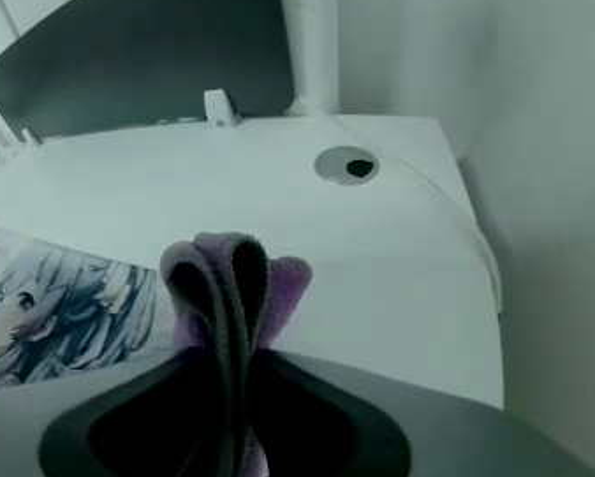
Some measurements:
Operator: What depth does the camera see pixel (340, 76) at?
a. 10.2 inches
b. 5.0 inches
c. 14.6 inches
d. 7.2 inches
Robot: c.
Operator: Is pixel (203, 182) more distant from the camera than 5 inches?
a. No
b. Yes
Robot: b.
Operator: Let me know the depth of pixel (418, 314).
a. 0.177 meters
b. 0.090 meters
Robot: a.
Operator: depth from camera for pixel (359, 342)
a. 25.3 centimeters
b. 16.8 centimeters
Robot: b.
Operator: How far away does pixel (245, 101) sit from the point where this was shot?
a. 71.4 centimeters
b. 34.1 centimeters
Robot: b.
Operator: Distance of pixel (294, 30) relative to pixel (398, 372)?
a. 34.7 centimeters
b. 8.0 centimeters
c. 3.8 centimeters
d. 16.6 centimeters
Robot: a.
